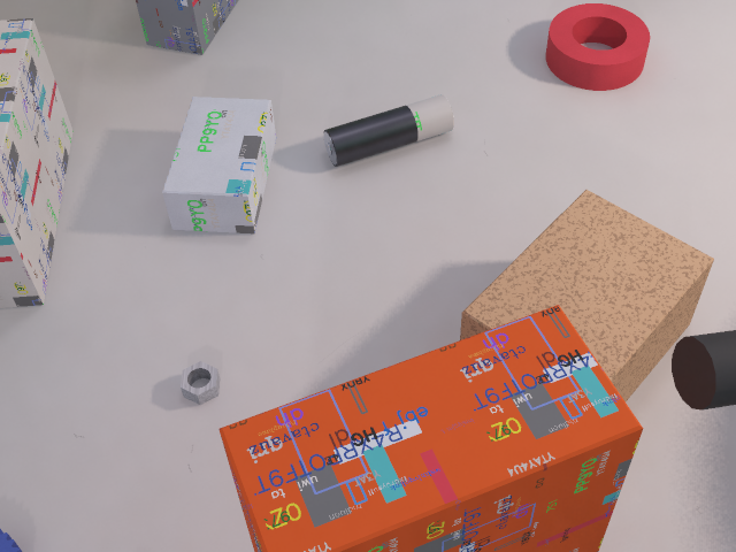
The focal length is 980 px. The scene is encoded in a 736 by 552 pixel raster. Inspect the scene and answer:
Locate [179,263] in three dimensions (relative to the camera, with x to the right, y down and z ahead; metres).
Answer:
(-0.096, -0.006, 0.500)

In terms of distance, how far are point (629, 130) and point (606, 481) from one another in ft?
1.095

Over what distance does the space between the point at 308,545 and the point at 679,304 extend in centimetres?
24.7

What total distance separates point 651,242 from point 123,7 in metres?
0.386

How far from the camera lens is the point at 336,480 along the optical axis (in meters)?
0.235

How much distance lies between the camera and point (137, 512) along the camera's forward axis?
0.414 meters

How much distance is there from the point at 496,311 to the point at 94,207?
0.775 ft

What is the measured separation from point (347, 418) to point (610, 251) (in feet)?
0.724

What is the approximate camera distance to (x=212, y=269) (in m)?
0.497

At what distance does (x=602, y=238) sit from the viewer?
0.436 m

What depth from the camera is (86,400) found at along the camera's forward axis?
45.0cm

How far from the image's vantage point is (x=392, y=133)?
20.97 inches

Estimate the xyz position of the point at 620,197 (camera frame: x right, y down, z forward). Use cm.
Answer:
(13.4, -4.2, 52.0)

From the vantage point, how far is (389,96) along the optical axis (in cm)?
57.7

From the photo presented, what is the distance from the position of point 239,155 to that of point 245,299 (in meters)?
0.077

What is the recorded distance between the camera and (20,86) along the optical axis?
0.474 m

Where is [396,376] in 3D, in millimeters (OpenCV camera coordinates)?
(7, 26, 253)

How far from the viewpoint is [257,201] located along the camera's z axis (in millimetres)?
511
